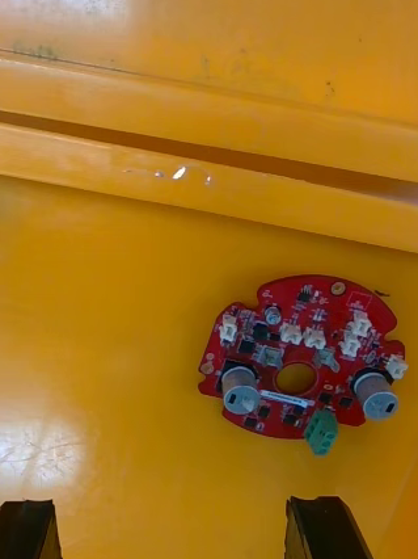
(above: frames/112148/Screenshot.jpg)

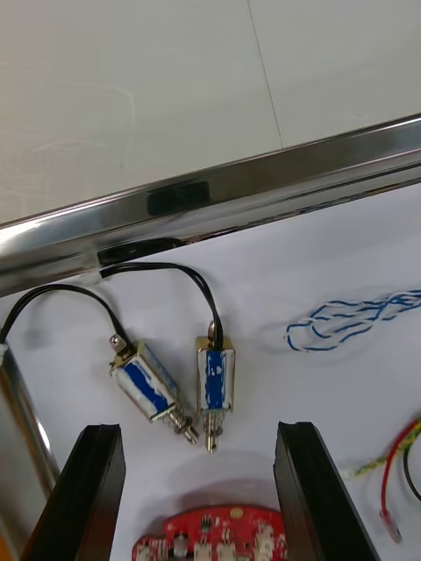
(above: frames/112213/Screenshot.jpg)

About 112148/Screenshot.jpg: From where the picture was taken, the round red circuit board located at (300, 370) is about 247 millimeters away.
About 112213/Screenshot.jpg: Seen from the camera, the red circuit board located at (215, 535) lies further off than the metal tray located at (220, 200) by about 42 millimeters.
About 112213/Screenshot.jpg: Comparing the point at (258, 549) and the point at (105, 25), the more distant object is the point at (258, 549).
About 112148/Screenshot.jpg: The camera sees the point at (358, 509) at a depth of 285 millimeters.
